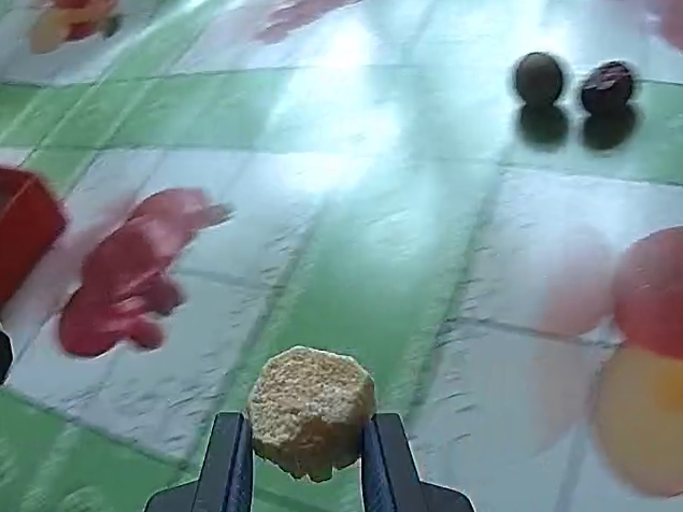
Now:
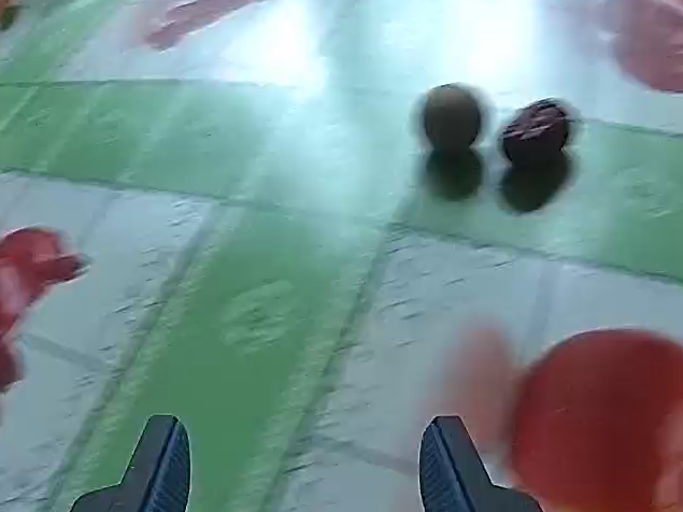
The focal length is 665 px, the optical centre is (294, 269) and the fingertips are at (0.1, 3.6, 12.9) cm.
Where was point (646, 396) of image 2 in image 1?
out of view
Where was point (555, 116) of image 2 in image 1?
[621, 72]
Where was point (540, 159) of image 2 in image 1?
[612, 108]
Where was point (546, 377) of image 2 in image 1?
[636, 262]
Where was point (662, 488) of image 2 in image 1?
out of view
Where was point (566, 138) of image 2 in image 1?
[630, 92]
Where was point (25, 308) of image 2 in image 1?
[178, 249]
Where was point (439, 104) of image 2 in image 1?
[527, 69]
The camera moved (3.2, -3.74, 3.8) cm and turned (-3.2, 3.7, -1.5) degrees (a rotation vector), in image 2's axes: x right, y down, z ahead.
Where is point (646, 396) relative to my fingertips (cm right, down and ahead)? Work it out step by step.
Same point in image 1: out of view, so can't triangulate
Depth by eye ≈ 14.6 cm
Right of the camera ≈ 8.7 cm
Down from the camera ≈ 3.1 cm
Offset = (right, down, depth) - fingertips = (8.7, 3.1, 14.6) - (0.1, 3.6, 12.9) = (8.6, -0.5, 1.7) cm
If I closed now, would that point be between the fingertips? no
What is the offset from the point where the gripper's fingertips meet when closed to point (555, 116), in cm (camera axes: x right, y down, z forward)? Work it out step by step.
Same point in image 1: (621, 72)
Lens distortion: too large to triangulate
Depth by eye ≈ 18.8 cm
Right of the camera ≈ 8.0 cm
Down from the camera ≈ -4.7 cm
Offset = (right, down, depth) - fingertips = (8.0, -4.7, 18.8) - (0.1, 3.6, 12.9) = (7.9, -8.3, 5.9) cm
If I closed now, would that point be between the fingertips? no
